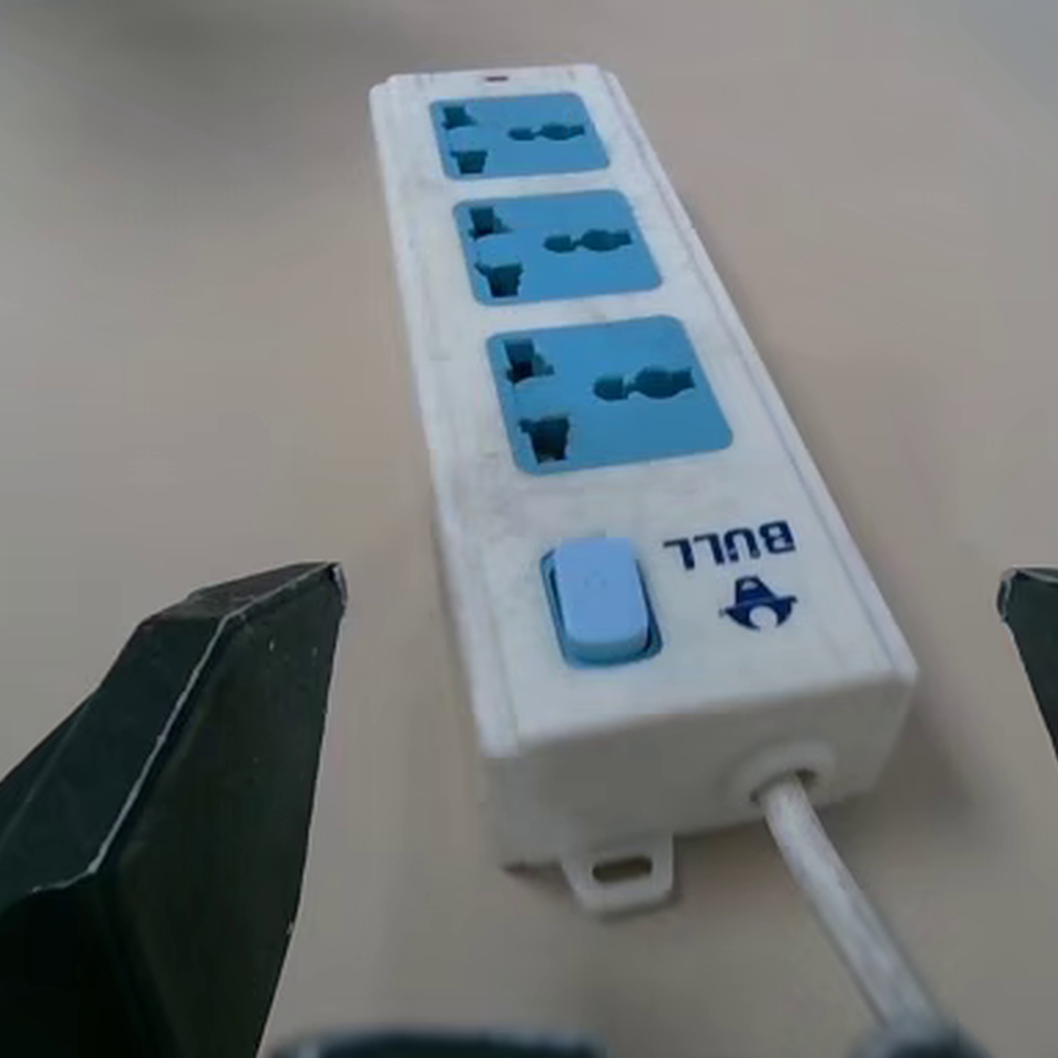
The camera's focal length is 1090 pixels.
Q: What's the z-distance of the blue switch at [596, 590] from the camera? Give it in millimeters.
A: 134 mm.
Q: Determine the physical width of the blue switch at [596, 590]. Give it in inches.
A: 0.4 in.
